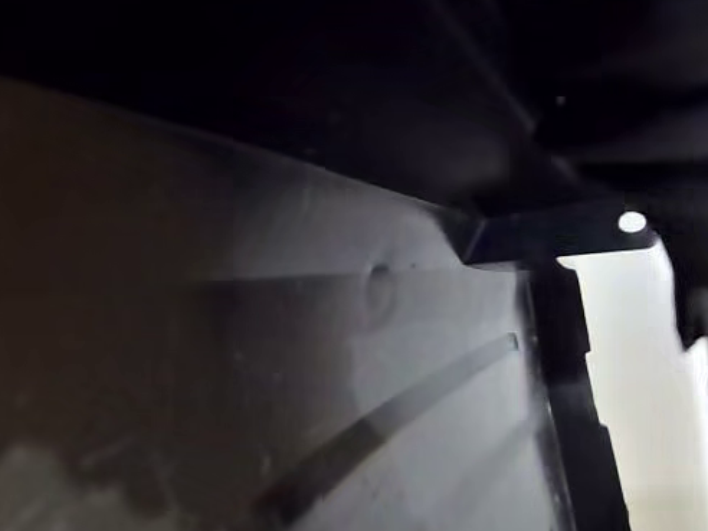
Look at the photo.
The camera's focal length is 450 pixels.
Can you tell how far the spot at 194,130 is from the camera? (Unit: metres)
about 0.096 m
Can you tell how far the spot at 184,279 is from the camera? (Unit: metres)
about 0.091 m
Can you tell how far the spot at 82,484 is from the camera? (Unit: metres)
about 0.071 m
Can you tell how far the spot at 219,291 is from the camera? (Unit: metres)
about 0.098 m
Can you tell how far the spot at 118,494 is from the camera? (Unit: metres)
about 0.075 m
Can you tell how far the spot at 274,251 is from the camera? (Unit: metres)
about 0.112 m
